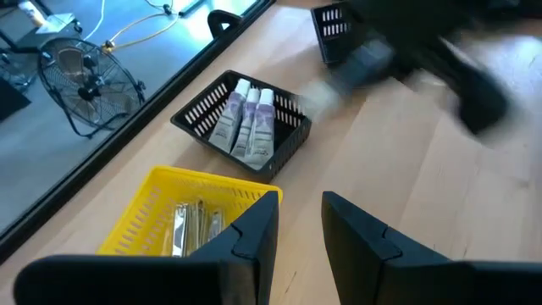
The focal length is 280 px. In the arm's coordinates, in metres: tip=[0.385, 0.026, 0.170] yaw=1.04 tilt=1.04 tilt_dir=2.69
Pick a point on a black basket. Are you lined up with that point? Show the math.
Black basket: at (195, 119)
Where the gripper would land if it went straight down: (314, 299)
Gap right in the picture ~ -0.136 m
Gap up in the picture ~ 0.214 m
Picture right, in the arm's axes = (cos(yaw), sin(yaw)) = (cos(1.04), sin(1.04)) = (0.506, 0.862)
Picture up, in the arm's axes = (-sin(yaw), cos(yaw)) = (-0.862, 0.506)
Move = gap right * picture right + gap up * picture up = -0.136 * (0.506, 0.862) + 0.214 * (-0.862, 0.506) = (-0.253, -0.009) m
Goal = tip + move = (0.385, 0.026) + (-0.253, -0.009) = (0.132, 0.017) m
Length of the move = sqrt((-0.253)**2 + (-0.009)**2) = 0.253 m
Lined up (within 0.02 m)? 0.253 >= 0.02, so no
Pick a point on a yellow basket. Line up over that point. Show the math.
Yellow basket: at (140, 236)
Where the gripper would land if it went straight down: (314, 299)
Gap right in the picture ~ -0.171 m
Gap up in the picture ~ 0.058 m
Picture right, in the arm's axes = (cos(yaw), sin(yaw)) = (cos(1.04), sin(1.04)) = (0.506, 0.862)
Picture up, in the arm's axes = (-sin(yaw), cos(yaw)) = (-0.862, 0.506)
Move = gap right * picture right + gap up * picture up = -0.171 * (0.506, 0.862) + 0.058 * (-0.862, 0.506) = (-0.137, -0.118) m
Goal = tip + move = (0.385, 0.026) + (-0.137, -0.118) = (0.248, -0.092) m
Length of the move = sqrt((-0.137)**2 + (-0.118)**2) = 0.181 m
Lined up already (within 0.02 m)? 0.181 >= 0.02, so no
